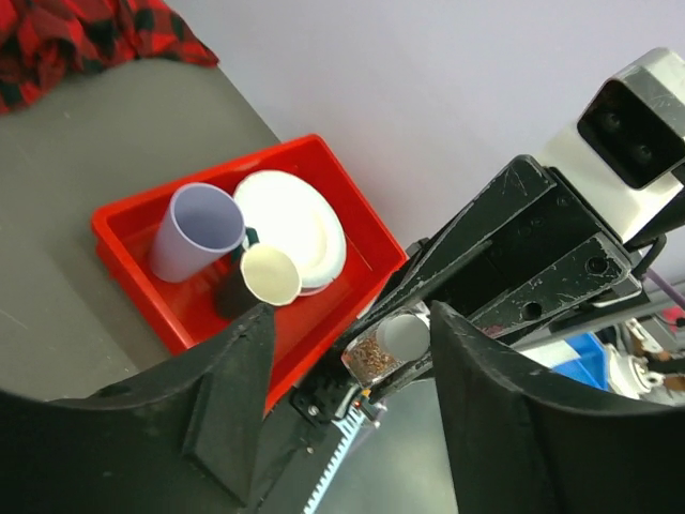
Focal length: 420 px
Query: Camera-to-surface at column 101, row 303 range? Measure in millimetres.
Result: 486 mm
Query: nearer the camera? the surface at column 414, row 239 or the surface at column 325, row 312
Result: The surface at column 325, row 312
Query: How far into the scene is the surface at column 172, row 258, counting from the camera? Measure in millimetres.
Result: 484 mm
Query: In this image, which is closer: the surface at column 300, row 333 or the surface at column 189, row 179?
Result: The surface at column 189, row 179
